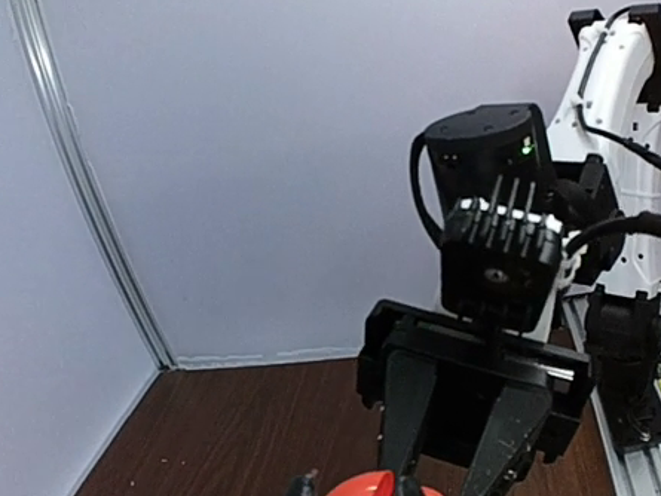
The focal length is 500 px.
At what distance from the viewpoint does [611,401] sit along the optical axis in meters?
0.496

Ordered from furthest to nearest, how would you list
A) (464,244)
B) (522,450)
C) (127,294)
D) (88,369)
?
(127,294) → (88,369) → (522,450) → (464,244)

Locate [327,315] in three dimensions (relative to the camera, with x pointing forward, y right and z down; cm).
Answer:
(80.8, -0.5, 11.0)

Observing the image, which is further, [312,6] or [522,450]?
[312,6]

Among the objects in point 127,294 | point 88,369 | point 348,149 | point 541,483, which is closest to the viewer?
point 541,483

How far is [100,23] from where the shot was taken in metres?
0.687

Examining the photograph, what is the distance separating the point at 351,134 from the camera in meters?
0.677

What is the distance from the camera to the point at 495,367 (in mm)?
181

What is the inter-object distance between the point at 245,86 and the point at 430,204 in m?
0.311

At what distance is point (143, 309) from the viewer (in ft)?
2.932

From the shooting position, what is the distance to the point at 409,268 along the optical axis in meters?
0.741

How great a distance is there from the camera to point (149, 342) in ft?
2.996

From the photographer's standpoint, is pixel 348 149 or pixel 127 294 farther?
pixel 127 294

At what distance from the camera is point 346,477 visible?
543mm

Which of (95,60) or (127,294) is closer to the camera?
(95,60)

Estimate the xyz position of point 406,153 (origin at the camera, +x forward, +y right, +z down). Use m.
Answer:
(0.671, 0.103, -0.129)

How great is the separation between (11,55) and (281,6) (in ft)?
1.524

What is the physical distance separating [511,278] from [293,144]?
0.594 meters

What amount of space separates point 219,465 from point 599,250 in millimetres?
552

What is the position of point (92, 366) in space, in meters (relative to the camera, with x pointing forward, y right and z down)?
(0.763, -0.399, 0.198)

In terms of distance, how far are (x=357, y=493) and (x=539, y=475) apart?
44.7 cm

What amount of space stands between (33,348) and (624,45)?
82.0 centimetres

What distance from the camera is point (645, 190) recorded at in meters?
0.414
